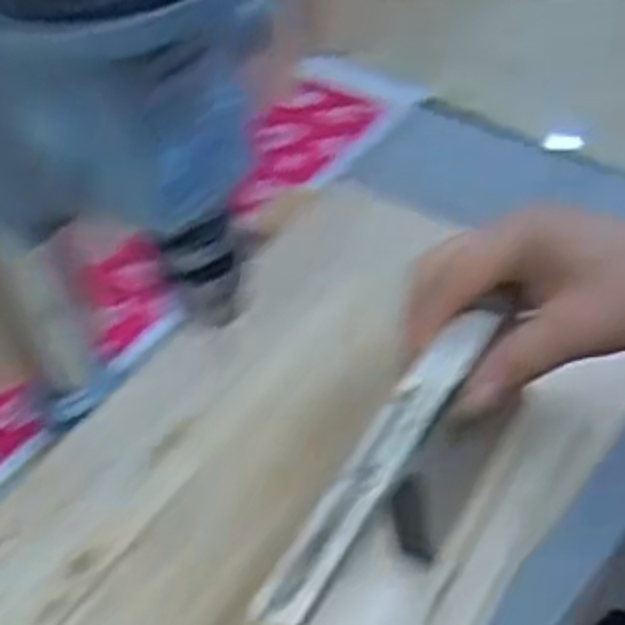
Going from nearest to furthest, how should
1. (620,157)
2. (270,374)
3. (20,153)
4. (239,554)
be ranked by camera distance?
(20,153)
(239,554)
(270,374)
(620,157)

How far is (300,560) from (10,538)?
186 millimetres

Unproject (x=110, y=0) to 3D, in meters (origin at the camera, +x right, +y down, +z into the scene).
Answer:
(-0.046, -0.072, 0.281)

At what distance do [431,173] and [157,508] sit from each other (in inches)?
12.04

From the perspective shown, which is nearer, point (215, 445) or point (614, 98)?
point (215, 445)

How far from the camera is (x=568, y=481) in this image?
49.0 cm

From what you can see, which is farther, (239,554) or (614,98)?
(614,98)

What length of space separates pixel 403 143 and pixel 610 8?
0.195 meters

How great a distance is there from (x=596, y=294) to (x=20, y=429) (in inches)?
11.79

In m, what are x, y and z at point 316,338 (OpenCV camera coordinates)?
(0.002, 0.012, 0.554)

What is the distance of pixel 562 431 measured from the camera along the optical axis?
50.2 centimetres

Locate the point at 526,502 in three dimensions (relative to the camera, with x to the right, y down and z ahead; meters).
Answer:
(0.088, 0.078, 0.477)

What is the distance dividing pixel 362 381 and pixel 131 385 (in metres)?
0.118

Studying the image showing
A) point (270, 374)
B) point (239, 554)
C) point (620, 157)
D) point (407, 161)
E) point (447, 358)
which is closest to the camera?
point (447, 358)

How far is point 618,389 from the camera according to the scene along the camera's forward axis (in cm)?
52.0

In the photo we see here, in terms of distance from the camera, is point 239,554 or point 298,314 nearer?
point 239,554

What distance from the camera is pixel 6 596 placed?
0.492 m

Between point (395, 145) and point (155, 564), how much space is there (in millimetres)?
336

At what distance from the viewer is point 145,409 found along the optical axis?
1.813 ft

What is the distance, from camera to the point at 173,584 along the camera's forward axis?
0.480 m

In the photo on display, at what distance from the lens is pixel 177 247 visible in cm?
37.4

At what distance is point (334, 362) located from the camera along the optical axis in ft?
1.772

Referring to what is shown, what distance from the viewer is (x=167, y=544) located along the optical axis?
491mm
